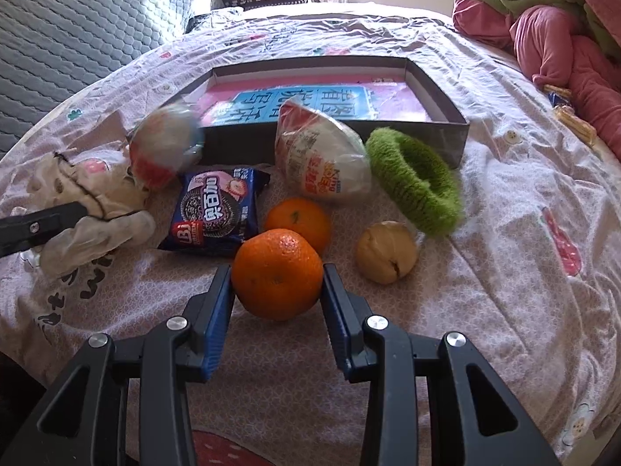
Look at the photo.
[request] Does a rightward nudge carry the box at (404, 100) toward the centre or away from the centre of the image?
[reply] away from the centre
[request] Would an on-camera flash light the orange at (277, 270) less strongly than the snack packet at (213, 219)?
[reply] no
